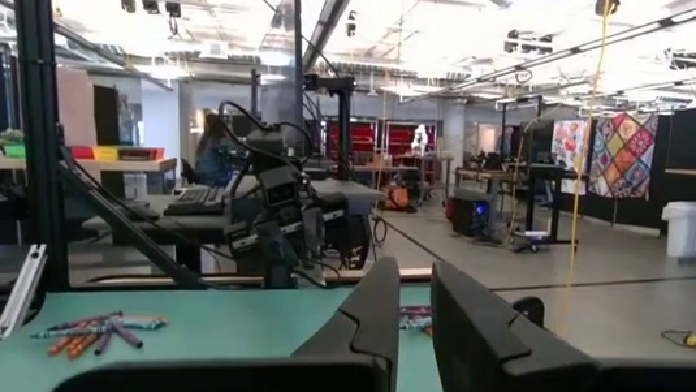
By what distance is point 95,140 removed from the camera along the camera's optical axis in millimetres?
3288

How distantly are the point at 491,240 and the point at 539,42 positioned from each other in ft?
8.29

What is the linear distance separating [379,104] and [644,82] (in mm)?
3169

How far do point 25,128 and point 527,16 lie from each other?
5377 millimetres

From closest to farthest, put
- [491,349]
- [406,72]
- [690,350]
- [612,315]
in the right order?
[491,349] → [690,350] → [612,315] → [406,72]

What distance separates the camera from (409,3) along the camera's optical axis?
4842mm

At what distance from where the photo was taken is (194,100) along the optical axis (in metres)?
5.02

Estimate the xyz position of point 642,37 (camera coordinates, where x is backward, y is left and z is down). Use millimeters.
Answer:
(-4563, -3348, -1811)

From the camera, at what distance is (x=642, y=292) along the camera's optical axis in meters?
2.95

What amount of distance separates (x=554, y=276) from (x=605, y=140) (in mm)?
2335

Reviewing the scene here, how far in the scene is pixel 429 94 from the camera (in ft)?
17.22

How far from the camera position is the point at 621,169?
4.50 m

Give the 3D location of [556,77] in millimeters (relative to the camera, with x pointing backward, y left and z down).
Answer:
(-5031, -2569, -1461)

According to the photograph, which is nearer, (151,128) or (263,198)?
(263,198)

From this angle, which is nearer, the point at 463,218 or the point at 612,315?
the point at 612,315

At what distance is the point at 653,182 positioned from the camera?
4.26 metres

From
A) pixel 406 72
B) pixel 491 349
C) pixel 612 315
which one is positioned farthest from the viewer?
pixel 406 72

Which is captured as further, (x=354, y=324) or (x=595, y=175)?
(x=595, y=175)

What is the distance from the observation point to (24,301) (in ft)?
2.13

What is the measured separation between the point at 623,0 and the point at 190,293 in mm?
5253

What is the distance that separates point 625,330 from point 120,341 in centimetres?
270.5

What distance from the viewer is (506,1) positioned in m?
4.36

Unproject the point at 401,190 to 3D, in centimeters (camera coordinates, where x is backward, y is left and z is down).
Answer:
(-534.6, -68.9, -6.4)
